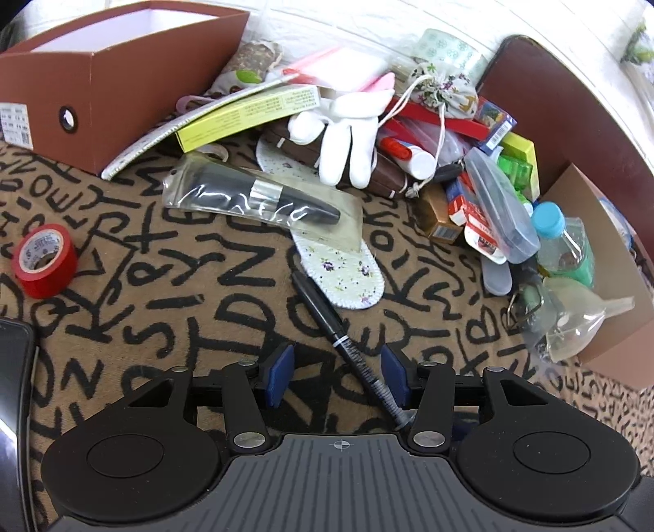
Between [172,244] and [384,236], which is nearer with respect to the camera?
[172,244]

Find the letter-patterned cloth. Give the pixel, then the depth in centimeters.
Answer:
(204, 286), 17.3 centimeters

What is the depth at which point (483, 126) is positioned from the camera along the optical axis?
0.305 m

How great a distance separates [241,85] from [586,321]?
0.448 meters

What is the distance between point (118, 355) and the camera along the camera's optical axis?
12.8 centimetres

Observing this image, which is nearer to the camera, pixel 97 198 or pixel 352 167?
pixel 97 198

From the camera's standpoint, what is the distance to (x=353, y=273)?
219 millimetres

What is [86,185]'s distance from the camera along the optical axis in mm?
177

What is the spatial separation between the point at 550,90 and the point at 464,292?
0.356 meters

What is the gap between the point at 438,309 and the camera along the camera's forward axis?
9.30 inches

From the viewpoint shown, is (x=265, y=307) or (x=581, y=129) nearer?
(x=265, y=307)

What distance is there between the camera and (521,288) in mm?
261

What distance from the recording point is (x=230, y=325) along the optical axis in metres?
0.165

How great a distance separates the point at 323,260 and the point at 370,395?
0.321ft

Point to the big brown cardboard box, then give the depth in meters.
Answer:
(122, 82), 0.154 meters

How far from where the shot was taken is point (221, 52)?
0.282 m

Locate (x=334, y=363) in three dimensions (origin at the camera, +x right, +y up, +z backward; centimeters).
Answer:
(-0.3, -5.0, -17.7)

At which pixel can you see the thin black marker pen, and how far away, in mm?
[327, 323], 183 mm

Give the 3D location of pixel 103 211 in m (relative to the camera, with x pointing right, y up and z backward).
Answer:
(-0.173, 0.049, -0.172)

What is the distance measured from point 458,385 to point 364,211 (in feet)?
0.663
